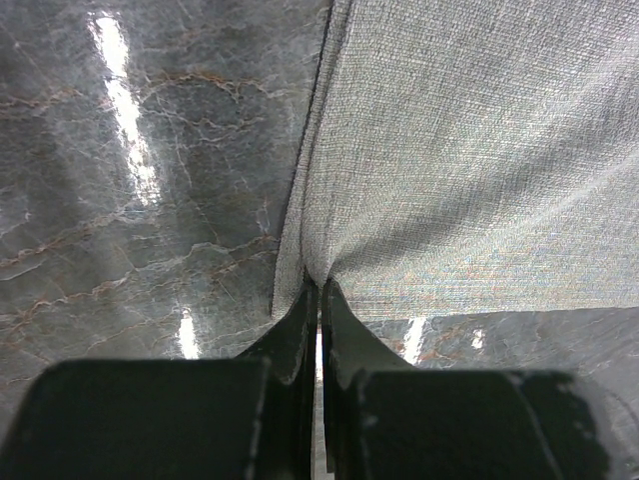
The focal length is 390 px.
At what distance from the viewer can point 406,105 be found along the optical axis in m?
0.122

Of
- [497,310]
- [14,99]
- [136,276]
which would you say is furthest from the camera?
[497,310]

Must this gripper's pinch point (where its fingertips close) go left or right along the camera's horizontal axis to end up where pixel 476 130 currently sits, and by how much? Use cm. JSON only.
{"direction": "right", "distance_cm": 5.3}

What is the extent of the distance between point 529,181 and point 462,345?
0.095 metres

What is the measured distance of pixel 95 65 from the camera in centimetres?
9.3

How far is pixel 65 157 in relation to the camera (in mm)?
103

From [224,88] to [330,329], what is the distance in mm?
69

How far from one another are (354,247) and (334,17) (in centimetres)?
7.8

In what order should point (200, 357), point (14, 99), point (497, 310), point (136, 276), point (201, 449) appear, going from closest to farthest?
point (201, 449)
point (14, 99)
point (136, 276)
point (200, 357)
point (497, 310)

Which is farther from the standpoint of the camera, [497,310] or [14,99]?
[497,310]

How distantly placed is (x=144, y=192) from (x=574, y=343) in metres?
0.246

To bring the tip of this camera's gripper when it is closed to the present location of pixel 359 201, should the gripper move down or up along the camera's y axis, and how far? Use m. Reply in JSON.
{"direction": "up", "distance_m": 0.033}

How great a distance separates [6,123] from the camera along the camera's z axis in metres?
0.095

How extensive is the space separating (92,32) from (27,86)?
0.021 m

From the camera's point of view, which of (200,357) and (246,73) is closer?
(246,73)

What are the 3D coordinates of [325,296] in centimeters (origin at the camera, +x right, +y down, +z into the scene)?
(0.0, 1.8, 12.9)

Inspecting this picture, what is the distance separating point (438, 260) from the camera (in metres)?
0.163

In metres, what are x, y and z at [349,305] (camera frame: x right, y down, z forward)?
(0.010, 0.027, 0.166)

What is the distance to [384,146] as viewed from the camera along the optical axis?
0.128m

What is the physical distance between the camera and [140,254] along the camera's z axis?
126 millimetres

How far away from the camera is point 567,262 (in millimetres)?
184

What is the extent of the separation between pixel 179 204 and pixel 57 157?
0.033m

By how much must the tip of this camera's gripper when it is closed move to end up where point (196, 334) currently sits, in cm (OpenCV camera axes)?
(-4.9, 1.8, 0.3)

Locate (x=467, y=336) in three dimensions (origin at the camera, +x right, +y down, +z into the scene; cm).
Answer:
(7.3, 4.9, 20.0)

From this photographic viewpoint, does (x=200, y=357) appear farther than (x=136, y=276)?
Yes

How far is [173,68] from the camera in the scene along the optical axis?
0.319ft

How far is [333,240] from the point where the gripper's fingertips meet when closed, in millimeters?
21
